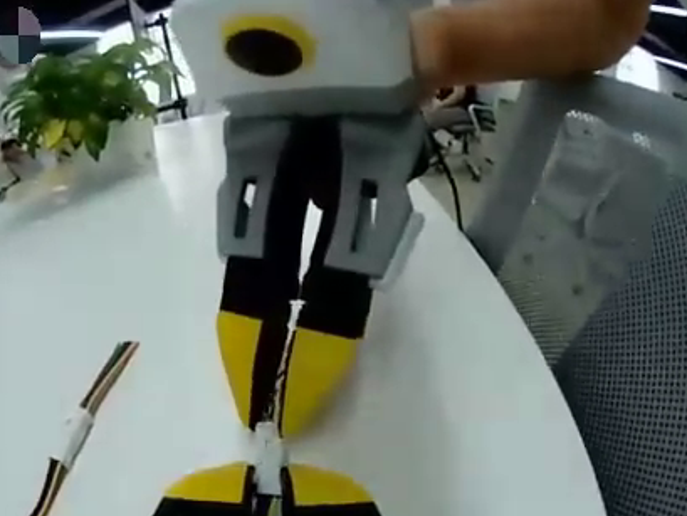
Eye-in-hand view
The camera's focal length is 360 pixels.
The distance from the camera to the surface at [457, 125] comes out to 3241 millimetres.
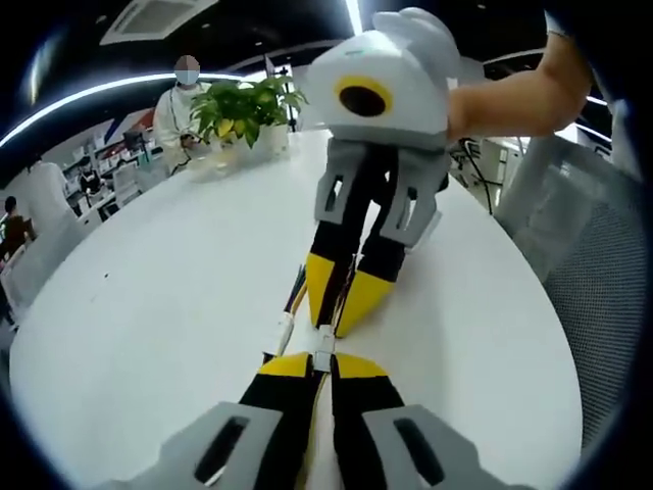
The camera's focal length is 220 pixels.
The distance from the camera to the surface at [227, 319] comes out to 155 millimetres.
